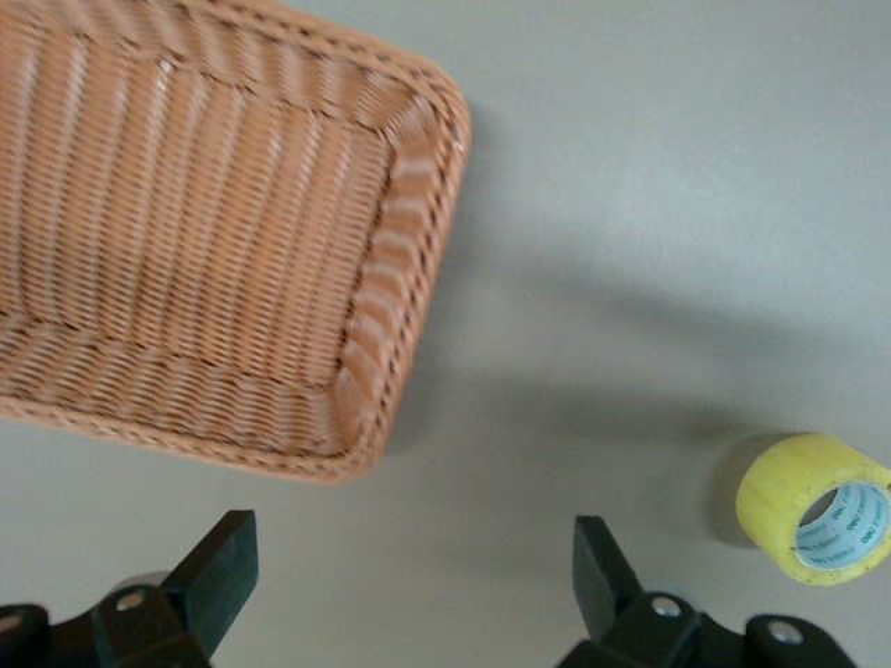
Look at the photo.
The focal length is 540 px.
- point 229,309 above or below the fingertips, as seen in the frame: Above
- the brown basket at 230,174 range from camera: 32.5 centimetres
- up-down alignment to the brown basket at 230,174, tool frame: Up by 14.8 centimetres
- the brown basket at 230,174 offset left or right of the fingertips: Left by 12.3 centimetres
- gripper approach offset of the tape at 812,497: 22.5 centimetres
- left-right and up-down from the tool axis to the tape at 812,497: Right by 27.7 centimetres; down by 7.4 centimetres
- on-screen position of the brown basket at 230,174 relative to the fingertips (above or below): Above
